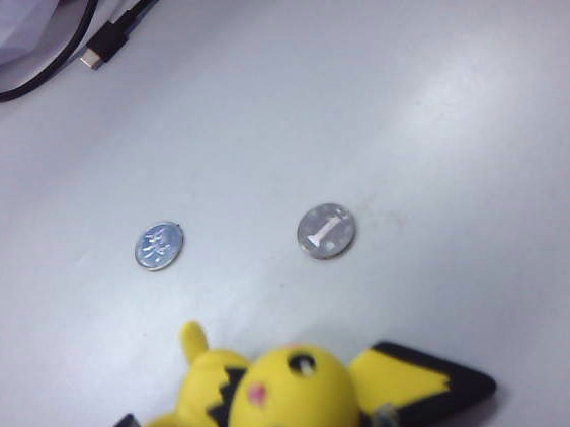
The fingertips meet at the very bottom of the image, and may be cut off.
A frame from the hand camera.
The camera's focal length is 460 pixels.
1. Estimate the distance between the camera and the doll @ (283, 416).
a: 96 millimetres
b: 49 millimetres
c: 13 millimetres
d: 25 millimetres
a: 96 millimetres
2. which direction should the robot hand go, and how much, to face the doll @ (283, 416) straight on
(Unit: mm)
Right: 6 millimetres, up: 0 millimetres
